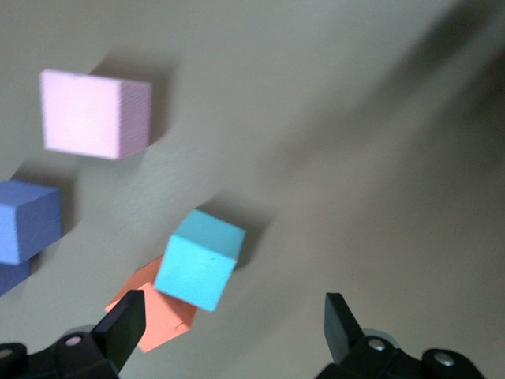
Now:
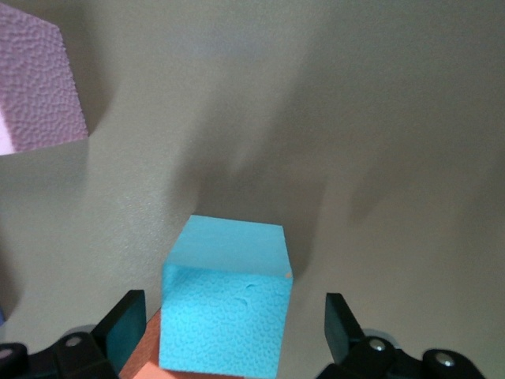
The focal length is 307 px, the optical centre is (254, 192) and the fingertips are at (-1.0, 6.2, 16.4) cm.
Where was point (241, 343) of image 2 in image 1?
[201, 286]
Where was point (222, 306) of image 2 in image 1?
[195, 264]
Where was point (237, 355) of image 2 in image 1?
[197, 292]
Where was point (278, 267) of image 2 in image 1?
[232, 252]
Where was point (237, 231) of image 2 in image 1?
[217, 226]
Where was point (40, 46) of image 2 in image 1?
[139, 99]
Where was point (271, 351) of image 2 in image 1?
[215, 295]
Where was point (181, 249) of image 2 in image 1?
[182, 228]
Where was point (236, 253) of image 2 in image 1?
[211, 239]
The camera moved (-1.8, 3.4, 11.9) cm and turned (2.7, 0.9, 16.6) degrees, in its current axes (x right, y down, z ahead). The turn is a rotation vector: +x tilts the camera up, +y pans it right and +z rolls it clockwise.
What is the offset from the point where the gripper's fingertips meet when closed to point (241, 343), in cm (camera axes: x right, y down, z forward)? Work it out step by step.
In image 1: (201, 286)
Lens distortion: small
Corrected for the turn = (201, 286) rotated by (-2.7, -0.9, -16.6) degrees = (227, 314)
Parallax in y = 314 − 343 = -29 px
Pixels from centre = 314 − 192 = 122 px
Depth = (focal length × move down − pixels from centre × move ahead) ÷ parallax = (307 × 3.4 − 122 × 11.9) ÷ (-29) = (1043.8 − 1451.8) ÷ (-29) = -408 ÷ (-29) = 14.1 cm
Right of the camera = (x − centre x) × depth ÷ focal length = (241 − 254) × 14.1 ÷ 307 = -0.6 cm
Down from the camera = (y − centre y) × depth ÷ focal length = (343 − 192) × 14.1 ÷ 307 = 6.9 cm
Offset = (right, down, depth) − fingertips = (-0.6, 6.9, 14.1) − (-1.0, 6.2, 16.4) = (0.4, 0.7, -2.3) cm
Would the fingertips close on that exact spot? yes
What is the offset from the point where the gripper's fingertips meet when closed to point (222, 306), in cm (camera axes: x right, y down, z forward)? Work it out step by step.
In image 1: (195, 264)
Lens distortion: small
Corrected for the turn = (195, 264) rotated by (-2.7, -0.9, -16.6) degrees = (215, 294)
Parallax in y = 294 − 306 = -12 px
Pixels from centre = 294 − 192 = 102 px
Depth = (focal length × move down − pixels from centre × move ahead) ÷ parallax = (307 × 3.4 − 102 × 11.9) ÷ (-12) = (1043.8 − 1213.8) ÷ (-12) = -170 ÷ (-12) = 14.2 cm
Right of the camera = (x − centre x) × depth ÷ focal length = (222 − 254) × 14.2 ÷ 307 = -1.5 cm
Down from the camera = (y − centre y) × depth ÷ focal length = (306 − 192) × 14.2 ÷ 307 = 5.3 cm
Offset = (right, down, depth) − fingertips = (-1.5, 5.3, 14.2) − (-1.0, 6.2, 16.4) = (-0.5, -0.9, -2.2) cm
Would the fingertips close on that exact spot? maybe
